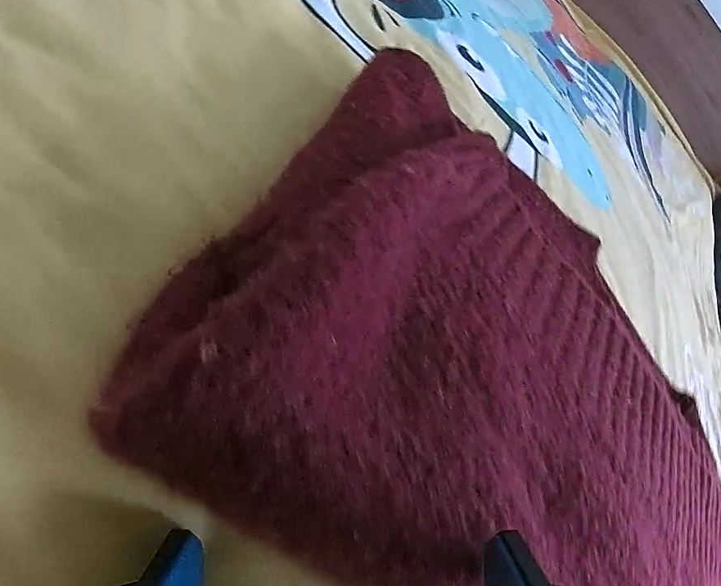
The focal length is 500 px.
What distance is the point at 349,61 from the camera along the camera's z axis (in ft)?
0.927

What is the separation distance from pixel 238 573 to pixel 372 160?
0.469ft

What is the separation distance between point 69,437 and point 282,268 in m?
0.070

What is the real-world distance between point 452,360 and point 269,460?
6.8 cm

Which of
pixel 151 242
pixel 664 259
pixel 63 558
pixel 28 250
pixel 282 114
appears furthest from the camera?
pixel 664 259

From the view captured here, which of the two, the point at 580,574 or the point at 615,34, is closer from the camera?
the point at 580,574

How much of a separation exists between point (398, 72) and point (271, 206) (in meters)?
0.120

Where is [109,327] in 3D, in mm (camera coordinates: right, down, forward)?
(-65, 7, 119)

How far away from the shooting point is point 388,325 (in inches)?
5.74

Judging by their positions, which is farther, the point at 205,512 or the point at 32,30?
the point at 32,30

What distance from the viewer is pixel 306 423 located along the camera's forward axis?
118 millimetres

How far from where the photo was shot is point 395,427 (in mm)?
132

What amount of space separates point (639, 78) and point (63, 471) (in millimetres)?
1625

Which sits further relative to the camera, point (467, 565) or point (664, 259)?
point (664, 259)

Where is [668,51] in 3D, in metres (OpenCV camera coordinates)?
(0.980, -0.849, 1.274)

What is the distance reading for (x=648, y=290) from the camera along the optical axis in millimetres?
477

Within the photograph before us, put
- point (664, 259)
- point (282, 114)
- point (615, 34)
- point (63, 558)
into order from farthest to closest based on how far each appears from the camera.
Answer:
point (615, 34) > point (664, 259) > point (282, 114) > point (63, 558)

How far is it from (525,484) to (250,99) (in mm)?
188

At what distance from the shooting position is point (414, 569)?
12.3cm

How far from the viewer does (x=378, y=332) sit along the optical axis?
5.62 inches

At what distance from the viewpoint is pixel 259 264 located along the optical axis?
5.55 inches

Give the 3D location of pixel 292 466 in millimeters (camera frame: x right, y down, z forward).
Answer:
(-16, 41, 114)

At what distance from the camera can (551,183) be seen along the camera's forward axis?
1.315ft
